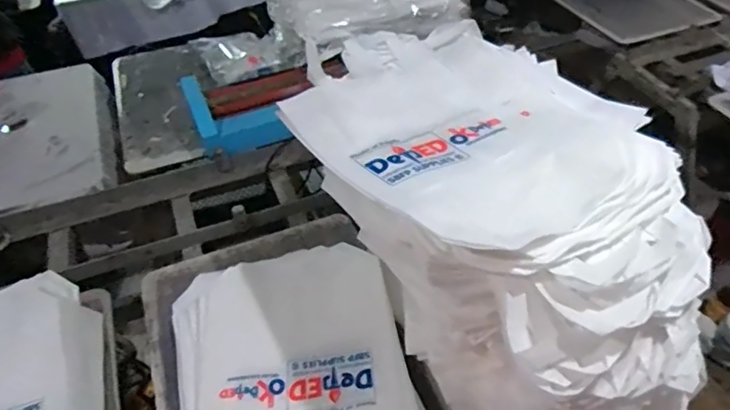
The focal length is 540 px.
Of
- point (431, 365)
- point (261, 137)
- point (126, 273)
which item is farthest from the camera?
point (261, 137)

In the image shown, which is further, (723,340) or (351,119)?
(723,340)

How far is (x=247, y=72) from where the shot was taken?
1.428m

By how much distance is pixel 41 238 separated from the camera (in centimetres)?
114.1

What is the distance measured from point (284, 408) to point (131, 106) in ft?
3.283

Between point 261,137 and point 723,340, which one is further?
point 723,340

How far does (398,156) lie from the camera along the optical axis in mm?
724

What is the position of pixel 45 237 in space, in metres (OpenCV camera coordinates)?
(-0.635, 0.067, 1.146)

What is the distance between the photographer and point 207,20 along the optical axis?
226.9 cm

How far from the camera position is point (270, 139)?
1.308m

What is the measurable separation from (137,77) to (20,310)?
3.022 feet

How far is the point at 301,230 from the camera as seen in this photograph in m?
1.115

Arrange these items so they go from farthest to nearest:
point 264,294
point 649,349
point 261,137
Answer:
point 261,137
point 264,294
point 649,349

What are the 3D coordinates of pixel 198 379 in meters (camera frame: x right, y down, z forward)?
(-0.248, 0.264, 0.836)

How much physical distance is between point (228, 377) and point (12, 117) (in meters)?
0.978

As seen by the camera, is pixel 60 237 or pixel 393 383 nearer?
pixel 393 383

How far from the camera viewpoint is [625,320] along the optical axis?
20.46 inches

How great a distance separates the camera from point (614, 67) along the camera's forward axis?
61.32 inches

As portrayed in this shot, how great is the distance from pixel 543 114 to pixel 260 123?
2.338 feet

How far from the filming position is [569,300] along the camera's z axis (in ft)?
1.879

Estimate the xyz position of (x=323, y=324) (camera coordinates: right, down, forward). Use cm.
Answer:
(-6.4, 19.4, 87.8)

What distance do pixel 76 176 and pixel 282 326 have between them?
2.115 ft

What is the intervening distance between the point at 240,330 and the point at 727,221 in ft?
5.909
